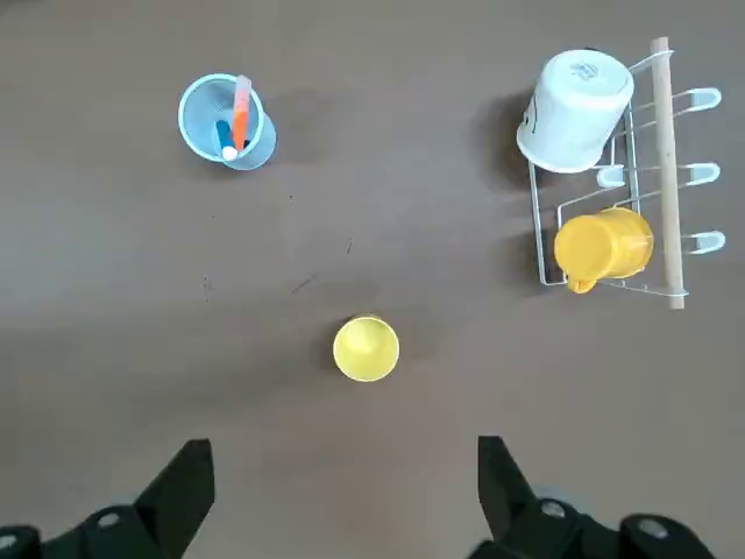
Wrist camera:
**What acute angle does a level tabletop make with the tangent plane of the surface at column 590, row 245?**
54°.

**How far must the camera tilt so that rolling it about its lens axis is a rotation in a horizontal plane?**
6°.

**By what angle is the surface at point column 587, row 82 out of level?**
33°.

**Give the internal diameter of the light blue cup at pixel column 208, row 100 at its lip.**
3.1 inches.

